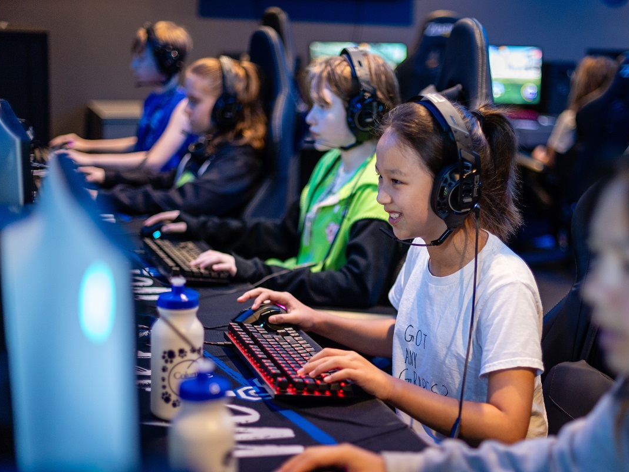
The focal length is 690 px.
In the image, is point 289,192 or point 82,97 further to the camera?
point 82,97

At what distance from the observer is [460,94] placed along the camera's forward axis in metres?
1.62

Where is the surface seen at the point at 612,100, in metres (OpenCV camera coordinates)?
(1.49, -0.68, 3.41)

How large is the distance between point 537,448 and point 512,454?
0.03 metres

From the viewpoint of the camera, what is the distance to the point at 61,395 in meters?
0.59

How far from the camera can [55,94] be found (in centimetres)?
461

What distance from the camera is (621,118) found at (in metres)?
3.43

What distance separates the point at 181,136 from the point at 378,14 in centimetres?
261

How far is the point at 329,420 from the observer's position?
972 millimetres

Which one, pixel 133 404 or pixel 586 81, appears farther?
pixel 586 81

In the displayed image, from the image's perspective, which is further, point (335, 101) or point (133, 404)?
point (335, 101)

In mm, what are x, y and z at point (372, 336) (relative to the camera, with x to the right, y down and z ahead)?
(118, 202, 1392)

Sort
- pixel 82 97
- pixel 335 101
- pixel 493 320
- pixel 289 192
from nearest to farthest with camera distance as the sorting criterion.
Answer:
pixel 493 320 → pixel 335 101 → pixel 289 192 → pixel 82 97

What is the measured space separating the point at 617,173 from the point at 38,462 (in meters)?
0.58

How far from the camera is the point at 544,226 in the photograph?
155 inches

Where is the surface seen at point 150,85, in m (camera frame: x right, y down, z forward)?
(-0.81, -0.75, 3.45)

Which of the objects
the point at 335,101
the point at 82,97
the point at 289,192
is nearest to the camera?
the point at 335,101

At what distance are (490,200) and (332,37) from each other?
412 centimetres

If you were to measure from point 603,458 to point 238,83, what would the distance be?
1.97m

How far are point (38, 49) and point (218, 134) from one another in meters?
0.79

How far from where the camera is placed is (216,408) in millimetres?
649

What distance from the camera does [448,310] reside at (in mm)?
1167

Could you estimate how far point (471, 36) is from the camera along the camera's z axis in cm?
160
